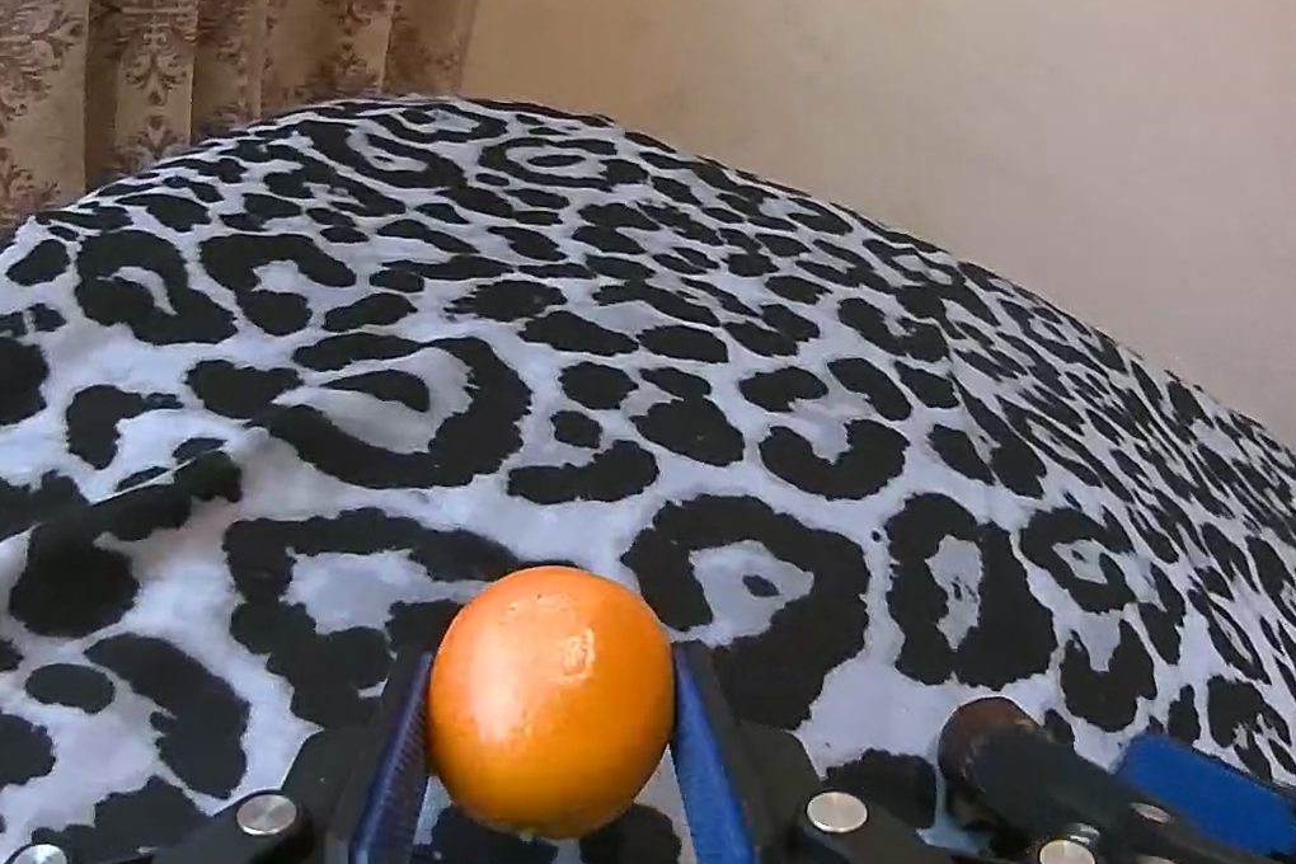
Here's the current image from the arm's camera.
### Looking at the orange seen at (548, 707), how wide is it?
3.5 cm

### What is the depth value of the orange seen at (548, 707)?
10.0 cm

